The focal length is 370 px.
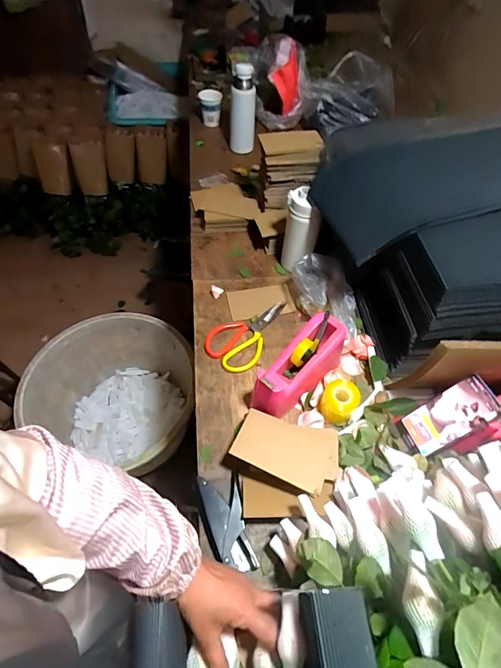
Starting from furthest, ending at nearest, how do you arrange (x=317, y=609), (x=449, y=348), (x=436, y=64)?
(x=436, y=64) > (x=449, y=348) > (x=317, y=609)

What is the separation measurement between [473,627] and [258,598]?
23.4cm

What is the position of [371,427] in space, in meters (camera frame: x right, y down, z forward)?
(0.208, 0.160, 0.635)

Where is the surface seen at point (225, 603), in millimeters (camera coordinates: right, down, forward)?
(-29, 307, 423)

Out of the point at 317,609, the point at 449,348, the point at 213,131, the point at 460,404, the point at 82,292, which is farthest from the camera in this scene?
the point at 82,292

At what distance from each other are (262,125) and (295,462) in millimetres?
1139

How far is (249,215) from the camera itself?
3.016 feet

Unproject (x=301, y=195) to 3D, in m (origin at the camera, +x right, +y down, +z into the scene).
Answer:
(0.099, -0.268, 0.719)

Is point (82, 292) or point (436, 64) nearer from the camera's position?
point (436, 64)

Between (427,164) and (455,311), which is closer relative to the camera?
(455,311)

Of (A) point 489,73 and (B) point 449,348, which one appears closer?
(B) point 449,348

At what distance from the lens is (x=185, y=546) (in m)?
0.41

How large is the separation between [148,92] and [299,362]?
2.10m

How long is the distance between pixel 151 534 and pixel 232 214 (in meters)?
0.73

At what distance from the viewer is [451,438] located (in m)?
0.58

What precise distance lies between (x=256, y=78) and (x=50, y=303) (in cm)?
136.9

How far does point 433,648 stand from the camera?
33.1 cm

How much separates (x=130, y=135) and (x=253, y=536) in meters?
1.79

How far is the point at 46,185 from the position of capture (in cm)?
199.4

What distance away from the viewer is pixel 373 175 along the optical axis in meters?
0.69

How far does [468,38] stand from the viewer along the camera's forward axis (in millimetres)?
1331

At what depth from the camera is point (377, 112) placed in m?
1.18

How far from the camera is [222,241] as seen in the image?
2.952ft
